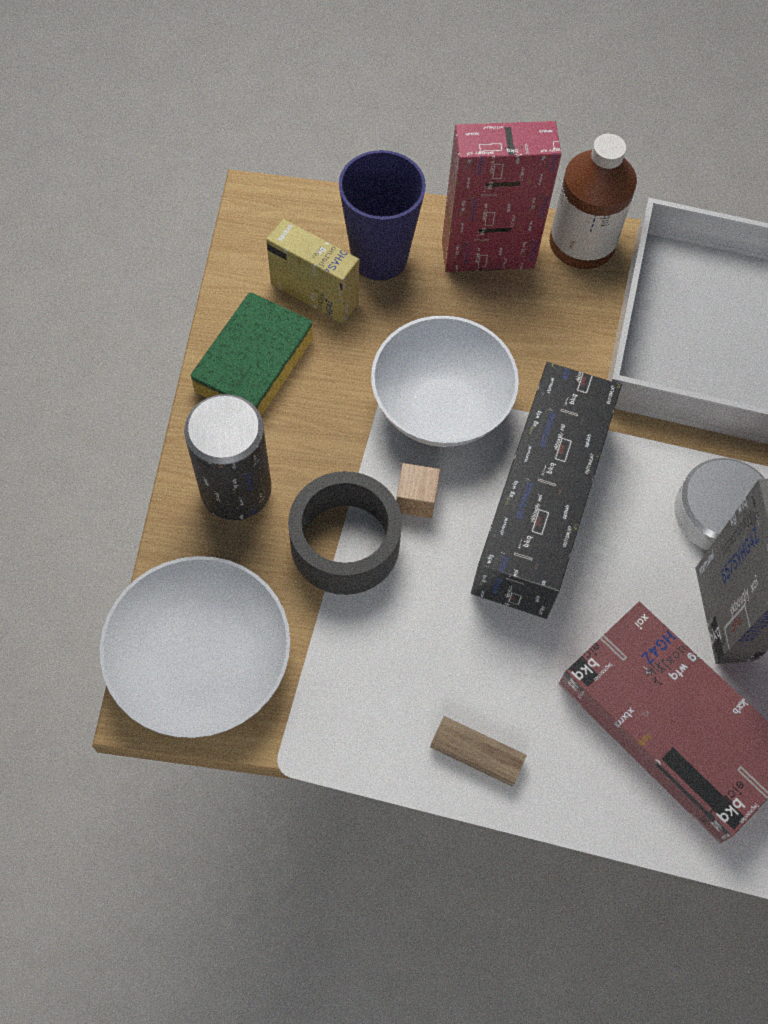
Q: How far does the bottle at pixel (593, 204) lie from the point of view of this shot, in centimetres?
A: Approx. 111.8 cm
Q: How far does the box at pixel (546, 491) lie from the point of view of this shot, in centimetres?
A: Approx. 102.0 cm
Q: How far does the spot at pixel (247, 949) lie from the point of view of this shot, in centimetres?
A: Approx. 162.9 cm
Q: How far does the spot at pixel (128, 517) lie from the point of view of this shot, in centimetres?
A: Approx. 189.5 cm
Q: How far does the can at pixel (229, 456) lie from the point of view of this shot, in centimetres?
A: Approx. 97.0 cm
